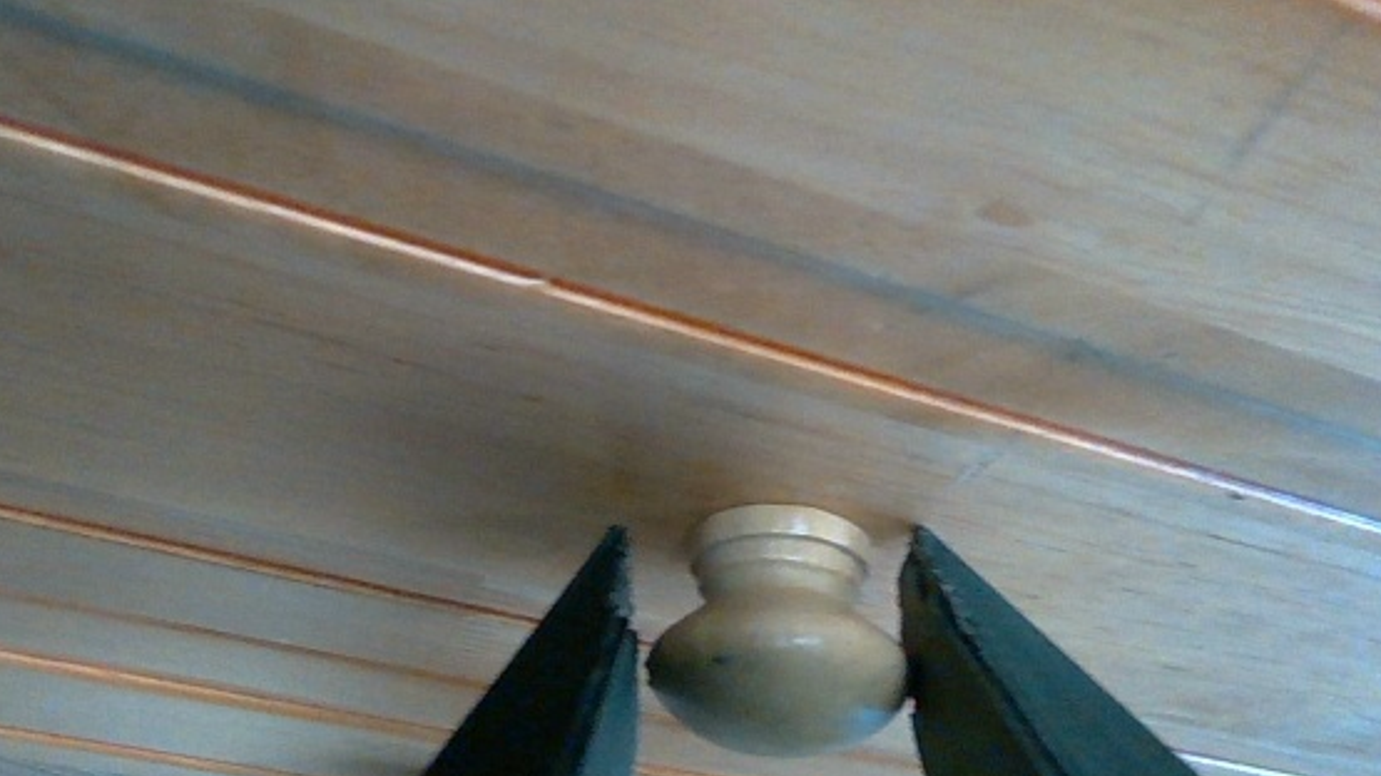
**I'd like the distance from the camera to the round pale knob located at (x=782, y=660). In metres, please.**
0.084 metres.

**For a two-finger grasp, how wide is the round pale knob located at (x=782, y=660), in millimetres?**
19 millimetres.

